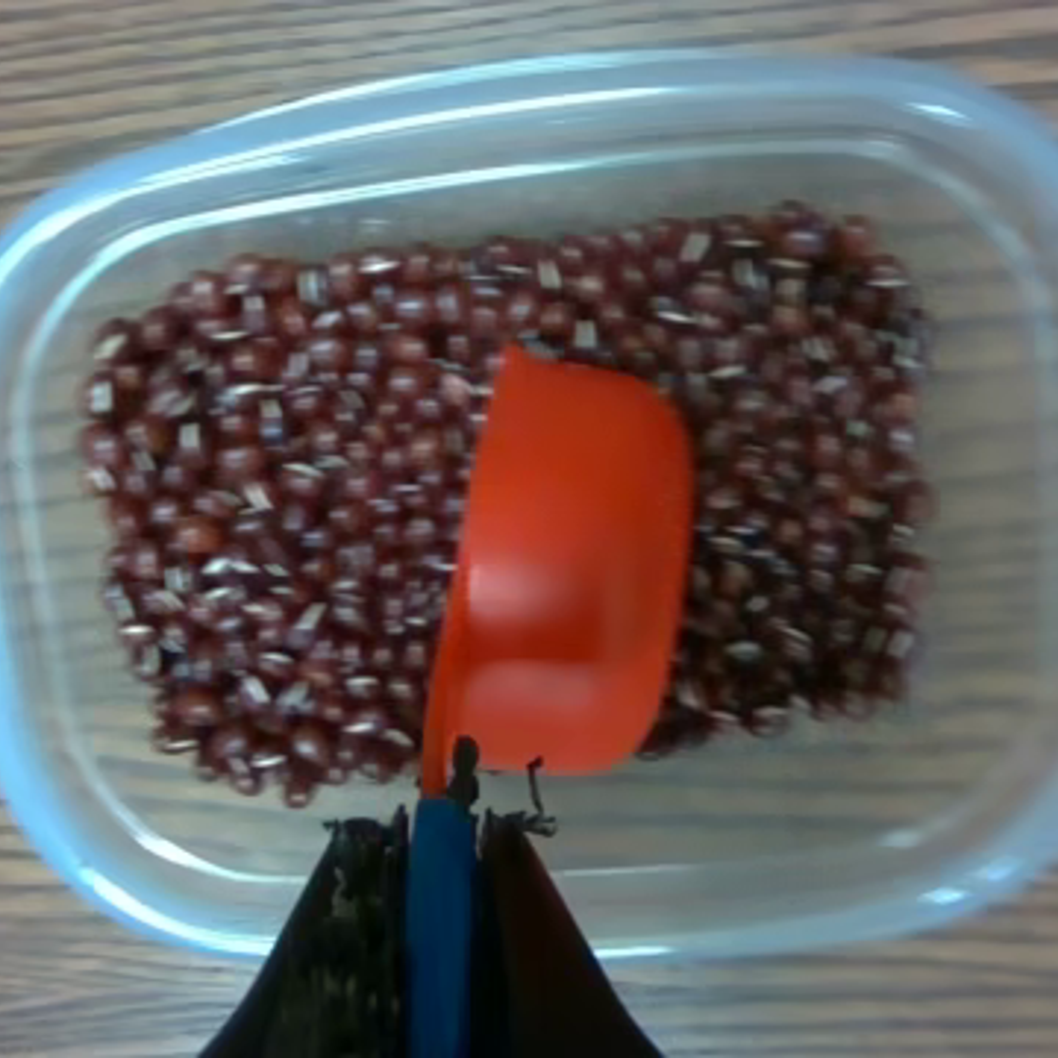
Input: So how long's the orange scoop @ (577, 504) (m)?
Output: I'd say 0.055 meters.
